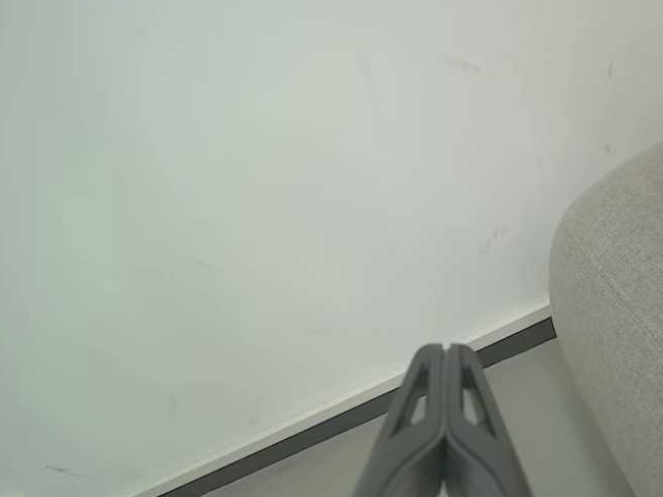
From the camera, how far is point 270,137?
26.23 inches

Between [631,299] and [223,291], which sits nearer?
[631,299]

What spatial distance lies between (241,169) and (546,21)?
0.405 m

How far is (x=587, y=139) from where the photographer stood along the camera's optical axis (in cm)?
62.1

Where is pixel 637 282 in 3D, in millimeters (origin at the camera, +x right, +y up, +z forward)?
(191, -18, 286)

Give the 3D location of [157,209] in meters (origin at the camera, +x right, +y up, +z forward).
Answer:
(-0.217, 0.046, 0.719)

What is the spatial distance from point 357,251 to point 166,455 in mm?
523

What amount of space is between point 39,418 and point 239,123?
60.5 cm

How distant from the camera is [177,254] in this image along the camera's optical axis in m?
0.745

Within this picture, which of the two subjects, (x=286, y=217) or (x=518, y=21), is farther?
(x=286, y=217)

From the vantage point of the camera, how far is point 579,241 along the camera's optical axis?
37.0 centimetres

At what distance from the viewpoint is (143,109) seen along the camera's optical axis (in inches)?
26.31

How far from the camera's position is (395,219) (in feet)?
2.271

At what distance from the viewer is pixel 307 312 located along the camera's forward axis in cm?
76.7

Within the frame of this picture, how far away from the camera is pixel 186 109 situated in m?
0.662

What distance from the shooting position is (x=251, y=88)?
0.645 metres

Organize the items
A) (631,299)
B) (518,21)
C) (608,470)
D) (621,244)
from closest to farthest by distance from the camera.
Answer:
(631,299) → (621,244) → (608,470) → (518,21)

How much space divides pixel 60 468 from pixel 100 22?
735mm

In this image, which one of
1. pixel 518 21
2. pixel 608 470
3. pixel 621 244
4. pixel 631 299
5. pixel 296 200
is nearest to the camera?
pixel 631 299

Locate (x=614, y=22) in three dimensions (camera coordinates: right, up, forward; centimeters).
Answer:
(32.5, 26.8, 56.4)

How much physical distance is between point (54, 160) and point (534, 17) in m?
0.593

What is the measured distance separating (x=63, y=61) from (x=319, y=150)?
0.287 m
